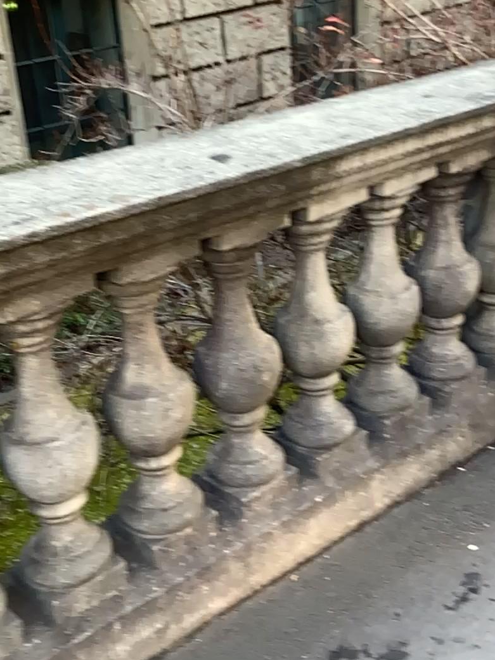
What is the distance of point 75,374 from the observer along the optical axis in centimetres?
217

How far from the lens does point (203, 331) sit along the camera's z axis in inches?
88.5

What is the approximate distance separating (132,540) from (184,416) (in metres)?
0.28

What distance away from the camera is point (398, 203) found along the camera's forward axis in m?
2.57

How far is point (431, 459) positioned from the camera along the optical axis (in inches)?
109

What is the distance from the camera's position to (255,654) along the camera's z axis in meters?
2.19

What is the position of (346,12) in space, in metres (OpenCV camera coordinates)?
(0.32, -1.01, 3.18)

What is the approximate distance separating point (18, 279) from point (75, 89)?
187 cm

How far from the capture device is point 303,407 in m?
2.54

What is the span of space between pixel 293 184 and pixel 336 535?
0.95 metres

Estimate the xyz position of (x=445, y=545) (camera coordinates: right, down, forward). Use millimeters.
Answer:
(495, 536, 2540)

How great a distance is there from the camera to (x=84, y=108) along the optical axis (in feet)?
11.3

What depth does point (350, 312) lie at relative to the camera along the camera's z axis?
8.50 feet

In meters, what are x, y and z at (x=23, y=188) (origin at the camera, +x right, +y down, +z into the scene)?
(-0.40, -0.25, 1.76)

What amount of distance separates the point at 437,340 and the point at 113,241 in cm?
129

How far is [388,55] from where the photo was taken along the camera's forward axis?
116 inches
